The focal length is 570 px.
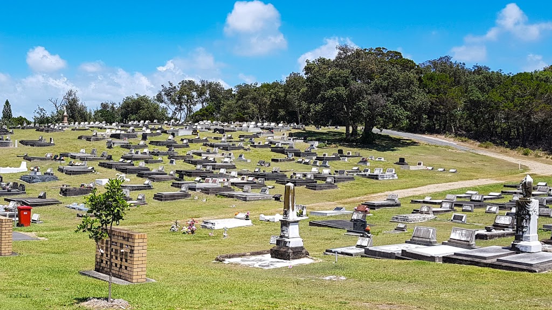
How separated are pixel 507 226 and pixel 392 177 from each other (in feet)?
84.1

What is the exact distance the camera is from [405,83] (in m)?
71.2

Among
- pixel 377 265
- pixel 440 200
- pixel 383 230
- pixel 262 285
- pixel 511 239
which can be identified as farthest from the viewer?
pixel 440 200

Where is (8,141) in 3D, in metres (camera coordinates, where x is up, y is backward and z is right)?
(1.37, -57.00, -26.65)

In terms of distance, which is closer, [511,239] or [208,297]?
[208,297]

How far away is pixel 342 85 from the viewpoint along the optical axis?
7056 cm

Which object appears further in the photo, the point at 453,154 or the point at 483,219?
the point at 453,154

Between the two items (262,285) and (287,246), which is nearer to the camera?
(262,285)

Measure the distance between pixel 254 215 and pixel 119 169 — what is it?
18.4m

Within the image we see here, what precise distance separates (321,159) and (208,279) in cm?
4332

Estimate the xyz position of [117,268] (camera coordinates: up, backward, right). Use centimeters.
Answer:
(-250, -1263, -350)

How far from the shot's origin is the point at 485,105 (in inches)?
3123

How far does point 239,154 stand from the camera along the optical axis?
5706 cm

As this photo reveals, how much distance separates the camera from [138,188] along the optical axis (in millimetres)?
37719

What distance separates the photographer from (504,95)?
3066 inches

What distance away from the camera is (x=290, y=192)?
18.2m

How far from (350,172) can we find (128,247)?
3843 centimetres

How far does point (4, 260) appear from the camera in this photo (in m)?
15.0

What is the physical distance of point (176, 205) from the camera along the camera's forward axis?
109 ft

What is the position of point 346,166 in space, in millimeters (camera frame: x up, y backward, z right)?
(-1083, -53500, 6574)

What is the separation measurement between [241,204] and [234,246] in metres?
13.0

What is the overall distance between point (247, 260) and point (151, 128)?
196 ft

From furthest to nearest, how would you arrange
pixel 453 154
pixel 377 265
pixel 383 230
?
pixel 453 154
pixel 383 230
pixel 377 265
